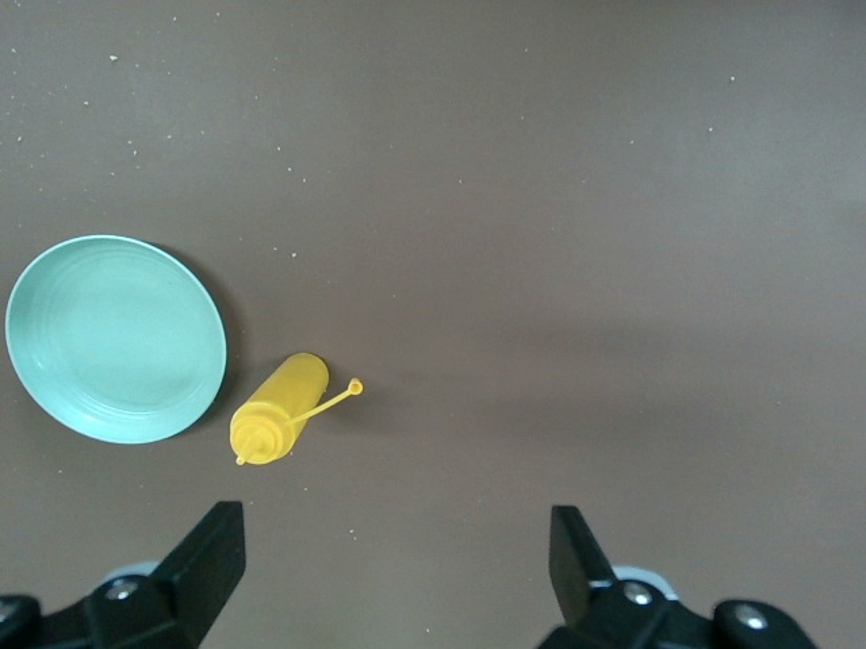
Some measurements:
Query: What's the along-axis gap between the gripper tips and the plate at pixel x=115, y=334 (m)?
Result: 0.339m from the fingertips.
Query: Sideways, where's the plate compared to the fingertips (m)?
Result: About 0.293m left, I think.
